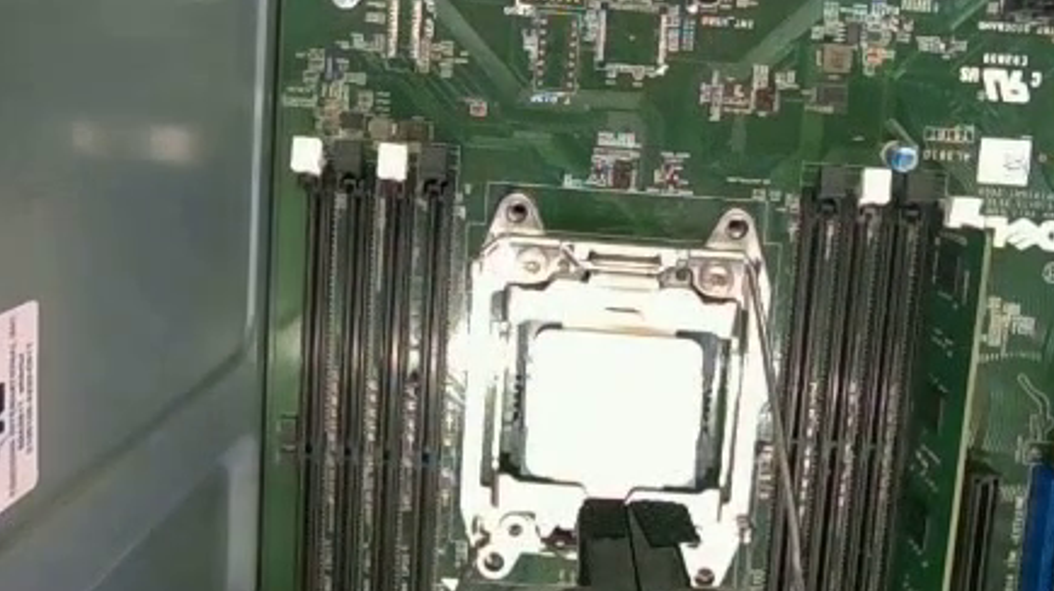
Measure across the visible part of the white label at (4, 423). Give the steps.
Actual span ≈ 3.1 cm
Edges: (4, 311), (4, 512)
Apparent span = 512 - 311 = 201 px
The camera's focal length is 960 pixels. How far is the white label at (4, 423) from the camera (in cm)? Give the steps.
Distance from the camera = focal length · actual span / apparent span = 960 · 3.1 / 201 = 14.8 cm
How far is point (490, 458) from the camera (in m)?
0.255
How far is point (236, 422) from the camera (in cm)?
24.1
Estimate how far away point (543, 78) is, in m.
0.247
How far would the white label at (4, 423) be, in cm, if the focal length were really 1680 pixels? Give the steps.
Distance from the camera = focal length · actual span / apparent span = 1680 · 3.1 / 201 = 25.9 cm
